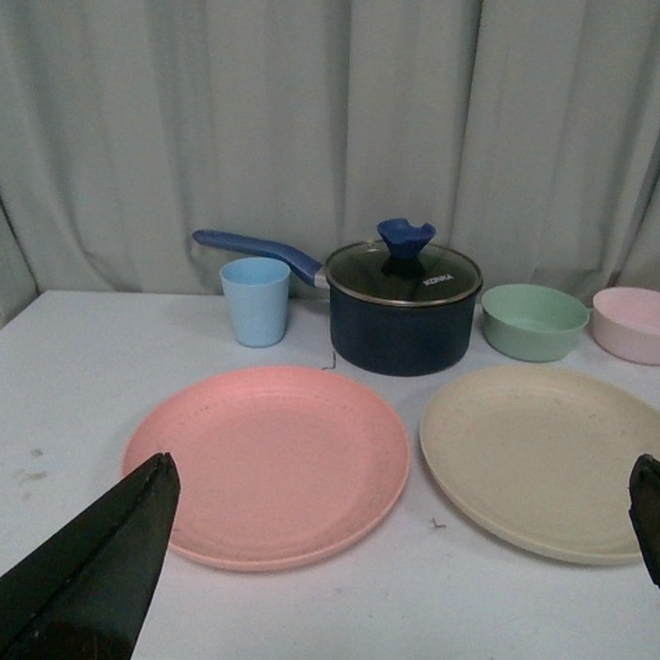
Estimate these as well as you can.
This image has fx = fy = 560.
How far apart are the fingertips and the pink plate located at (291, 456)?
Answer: ~14.9 inches
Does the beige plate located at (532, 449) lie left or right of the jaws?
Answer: right
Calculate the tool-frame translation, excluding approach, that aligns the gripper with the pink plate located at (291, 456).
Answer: left: 2.0 inches / down: 9.8 inches
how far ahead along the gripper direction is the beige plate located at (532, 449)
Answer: ~11.5 inches
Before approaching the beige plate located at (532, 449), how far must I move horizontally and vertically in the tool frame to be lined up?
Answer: right: 6.2 inches / down: 9.9 inches
